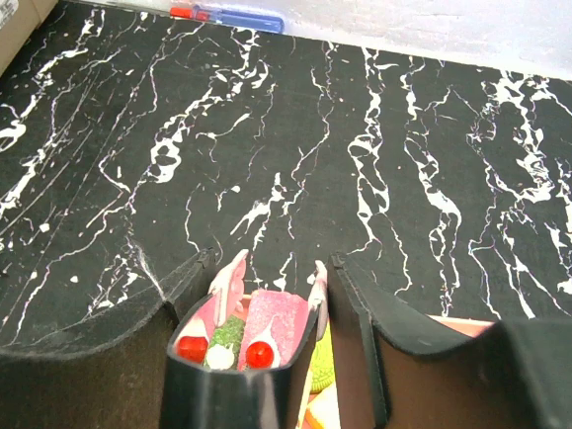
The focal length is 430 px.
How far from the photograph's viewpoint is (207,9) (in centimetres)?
44.2

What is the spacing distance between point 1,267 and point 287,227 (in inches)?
7.57

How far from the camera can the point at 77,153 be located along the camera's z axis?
335mm

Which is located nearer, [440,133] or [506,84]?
[440,133]

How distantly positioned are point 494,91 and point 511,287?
0.662 feet

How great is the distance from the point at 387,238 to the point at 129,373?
26.0 cm

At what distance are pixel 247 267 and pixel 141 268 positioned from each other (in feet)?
0.231

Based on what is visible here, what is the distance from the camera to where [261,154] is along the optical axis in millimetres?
344

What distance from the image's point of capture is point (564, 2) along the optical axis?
0.372 m

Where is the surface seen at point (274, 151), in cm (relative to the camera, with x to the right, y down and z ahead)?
(-1.0, -5.1, 34.6)

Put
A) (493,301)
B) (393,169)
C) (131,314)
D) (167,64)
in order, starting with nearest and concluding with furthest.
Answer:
(131,314)
(493,301)
(393,169)
(167,64)

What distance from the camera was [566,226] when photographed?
12.64 inches

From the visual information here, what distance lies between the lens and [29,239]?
0.294m

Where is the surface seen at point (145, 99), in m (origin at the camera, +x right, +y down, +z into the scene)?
(-0.122, -0.100, 0.370)

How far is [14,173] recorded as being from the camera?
0.322 meters

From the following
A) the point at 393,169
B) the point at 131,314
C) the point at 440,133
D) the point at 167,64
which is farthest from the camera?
the point at 167,64

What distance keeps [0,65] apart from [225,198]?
0.226m

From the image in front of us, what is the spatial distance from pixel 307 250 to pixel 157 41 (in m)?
0.264

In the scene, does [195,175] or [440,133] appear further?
[440,133]

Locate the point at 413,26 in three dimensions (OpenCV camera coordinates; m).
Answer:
(0.123, -0.182, 0.409)

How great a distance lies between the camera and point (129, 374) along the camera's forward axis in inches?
2.66

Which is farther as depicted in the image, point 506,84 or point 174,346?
point 506,84

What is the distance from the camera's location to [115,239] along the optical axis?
29.7 cm
